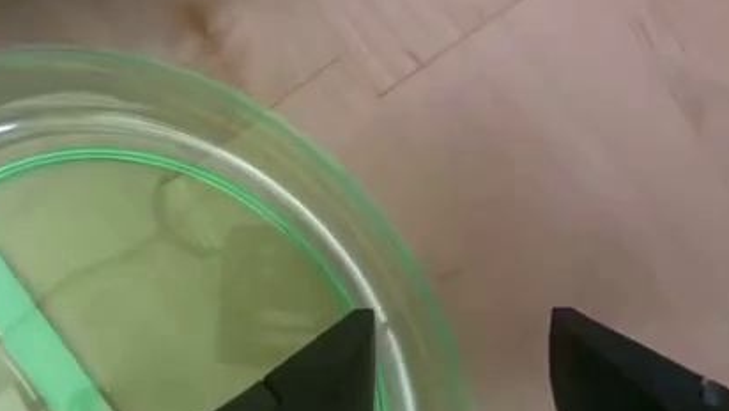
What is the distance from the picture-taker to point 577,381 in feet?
0.29

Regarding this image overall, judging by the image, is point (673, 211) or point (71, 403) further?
point (71, 403)

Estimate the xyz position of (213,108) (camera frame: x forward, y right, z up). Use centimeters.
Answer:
(11.9, -3.0, 1.9)

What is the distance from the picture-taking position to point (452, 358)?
0.376 feet

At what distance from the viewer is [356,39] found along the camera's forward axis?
0.11 meters

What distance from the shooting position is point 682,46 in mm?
102

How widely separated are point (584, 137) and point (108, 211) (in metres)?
0.10

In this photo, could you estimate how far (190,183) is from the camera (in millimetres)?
120

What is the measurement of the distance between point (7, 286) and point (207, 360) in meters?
0.05

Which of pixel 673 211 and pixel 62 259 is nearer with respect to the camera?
pixel 673 211

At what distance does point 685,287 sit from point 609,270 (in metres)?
0.01

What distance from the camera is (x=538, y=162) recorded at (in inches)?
4.27

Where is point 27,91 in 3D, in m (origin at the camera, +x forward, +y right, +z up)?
(0.125, -0.069, 0.023)

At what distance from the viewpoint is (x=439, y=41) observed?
0.359 feet

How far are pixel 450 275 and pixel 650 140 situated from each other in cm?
4.5

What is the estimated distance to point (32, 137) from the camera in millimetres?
126

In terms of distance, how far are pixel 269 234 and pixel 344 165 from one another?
0.02m

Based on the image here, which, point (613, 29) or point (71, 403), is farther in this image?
point (71, 403)

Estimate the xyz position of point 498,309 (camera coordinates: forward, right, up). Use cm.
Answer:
(11.2, 2.6, -2.0)

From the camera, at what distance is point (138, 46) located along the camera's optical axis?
120mm

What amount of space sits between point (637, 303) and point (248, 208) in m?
0.08
